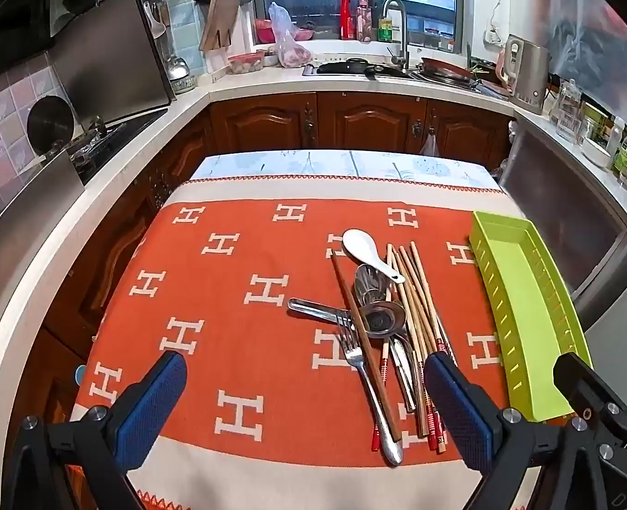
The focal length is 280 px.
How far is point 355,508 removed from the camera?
165mm

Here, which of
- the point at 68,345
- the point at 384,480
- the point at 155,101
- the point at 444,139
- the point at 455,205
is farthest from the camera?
the point at 444,139

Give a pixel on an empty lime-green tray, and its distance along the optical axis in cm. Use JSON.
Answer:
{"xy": [528, 302], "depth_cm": 30.4}

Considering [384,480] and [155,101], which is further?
[155,101]

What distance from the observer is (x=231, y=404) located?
237mm

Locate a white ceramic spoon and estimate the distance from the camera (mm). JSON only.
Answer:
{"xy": [366, 246], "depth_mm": 370}

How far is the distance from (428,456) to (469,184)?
511mm

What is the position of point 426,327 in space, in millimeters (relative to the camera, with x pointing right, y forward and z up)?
(126, 286, -78)

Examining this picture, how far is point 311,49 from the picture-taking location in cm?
111.0

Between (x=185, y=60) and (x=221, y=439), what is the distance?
1.178 meters

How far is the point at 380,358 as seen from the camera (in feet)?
0.888

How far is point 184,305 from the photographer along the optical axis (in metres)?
0.320

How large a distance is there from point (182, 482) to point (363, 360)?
0.220 metres

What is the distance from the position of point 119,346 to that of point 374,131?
0.933 metres

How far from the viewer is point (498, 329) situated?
27.7 cm

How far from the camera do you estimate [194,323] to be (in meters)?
0.303

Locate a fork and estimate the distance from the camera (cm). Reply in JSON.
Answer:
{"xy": [366, 377], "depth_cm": 25.2}

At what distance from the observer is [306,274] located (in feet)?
1.153

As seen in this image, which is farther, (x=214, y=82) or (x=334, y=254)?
(x=214, y=82)

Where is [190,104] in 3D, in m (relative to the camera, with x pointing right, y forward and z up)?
(-0.346, 0.674, 0.441)
